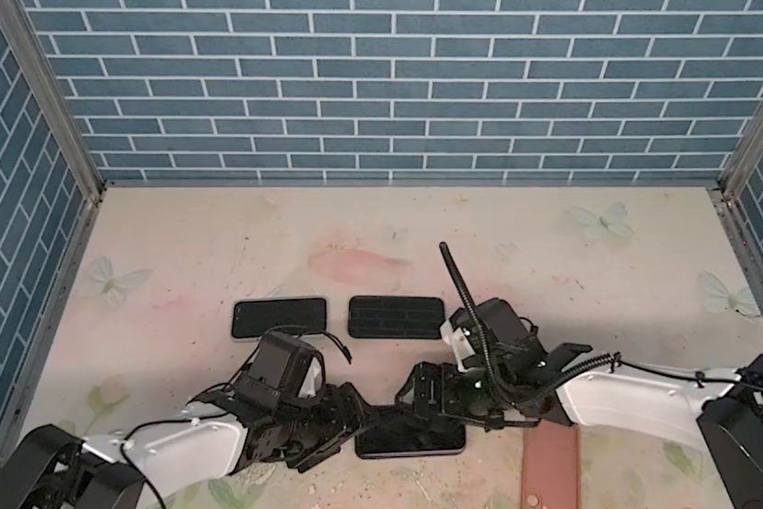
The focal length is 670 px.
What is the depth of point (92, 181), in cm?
124.6
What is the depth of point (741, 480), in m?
0.491
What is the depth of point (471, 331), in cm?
75.8
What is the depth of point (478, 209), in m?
1.208
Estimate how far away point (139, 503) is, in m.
0.477
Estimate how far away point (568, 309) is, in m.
1.073
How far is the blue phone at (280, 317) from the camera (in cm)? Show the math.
True size ≈ 15.5 cm
Edge pixels: (231, 317), (330, 317)
Size in the image = 330 - 231 = 99 px
Distance from the camera = focal length × true size / size in the image = 670 × 15.5 / 99 = 104.9 cm
